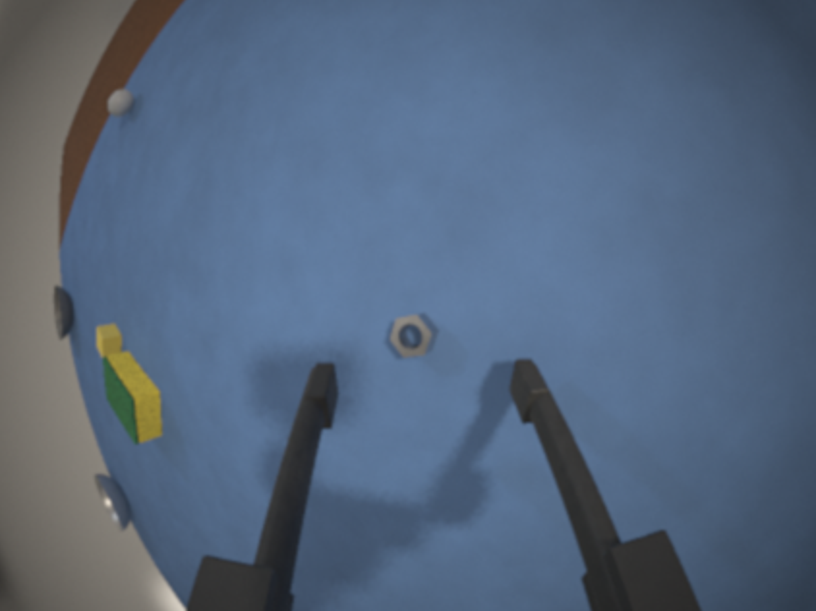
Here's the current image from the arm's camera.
Please estimate the fingertips' distance from the block near (109,339). (in millimetres) No need to be exact. Leave out the unit.
443
Please estimate the fingertips' distance from the sponge near (132,397). (in millimetres) No need to be exact. Leave out the unit.
335
Please estimate the fingertips' distance from the nut. (in millimetres) No need to be exact. Leave out the unit.
34
Please estimate the fingertips' distance from the surface at (240,391). (in millimetres) No need to be exact. Leave out the unit.
171
Please estimate the fingertips' distance from the surface at (509,8). (in millimetres) No need to be exact. Leave out the unit.
196
Please estimate the fingertips' distance from the surface at (497,391). (in millimetres) No need to be exact. Leave out the unit.
40
